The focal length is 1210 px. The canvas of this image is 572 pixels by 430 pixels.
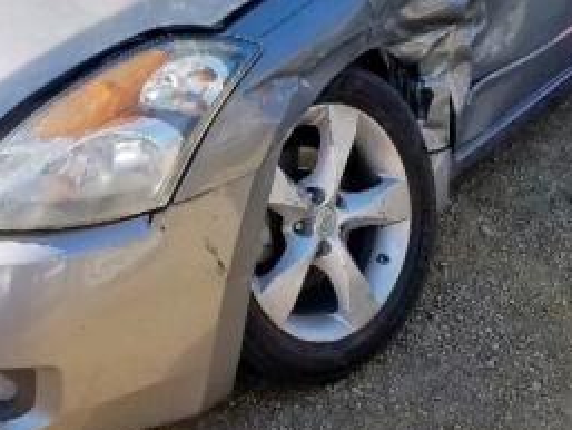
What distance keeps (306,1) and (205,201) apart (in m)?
0.50

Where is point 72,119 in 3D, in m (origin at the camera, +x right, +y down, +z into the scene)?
(-0.37, -0.17, 2.09)

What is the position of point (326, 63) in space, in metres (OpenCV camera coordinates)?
(0.08, -0.31, 2.45)

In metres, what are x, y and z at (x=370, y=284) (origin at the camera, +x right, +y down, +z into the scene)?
(0.20, 0.16, 2.84)

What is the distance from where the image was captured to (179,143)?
2.15m

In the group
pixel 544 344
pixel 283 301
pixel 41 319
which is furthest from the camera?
pixel 544 344

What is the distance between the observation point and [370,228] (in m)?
2.87

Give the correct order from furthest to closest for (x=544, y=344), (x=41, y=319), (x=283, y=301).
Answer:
(x=544, y=344)
(x=283, y=301)
(x=41, y=319)

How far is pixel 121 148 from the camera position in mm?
2108

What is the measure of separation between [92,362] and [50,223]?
0.87 feet

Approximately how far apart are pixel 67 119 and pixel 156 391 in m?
0.56

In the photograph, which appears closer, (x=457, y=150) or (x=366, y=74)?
(x=366, y=74)

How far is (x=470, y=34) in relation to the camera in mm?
3037

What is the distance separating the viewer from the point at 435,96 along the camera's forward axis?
2904mm

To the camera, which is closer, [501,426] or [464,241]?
[501,426]

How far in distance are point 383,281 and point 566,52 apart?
127cm

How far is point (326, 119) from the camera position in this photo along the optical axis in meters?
2.57

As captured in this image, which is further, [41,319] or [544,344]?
[544,344]

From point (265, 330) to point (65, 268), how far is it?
62 centimetres

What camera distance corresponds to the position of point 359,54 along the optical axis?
2574mm

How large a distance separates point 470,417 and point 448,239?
31.1 inches

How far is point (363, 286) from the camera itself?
2.78 m

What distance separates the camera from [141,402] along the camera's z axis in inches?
90.1
